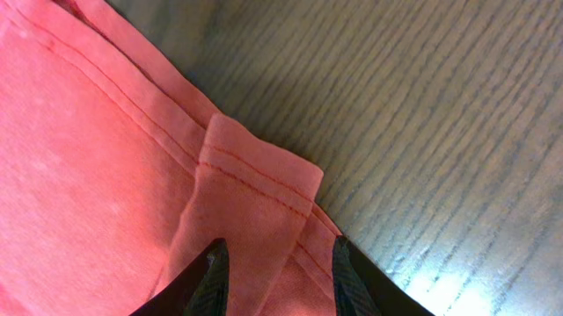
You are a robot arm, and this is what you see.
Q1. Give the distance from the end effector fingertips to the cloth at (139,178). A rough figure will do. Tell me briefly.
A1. About 8 cm from the cloth.

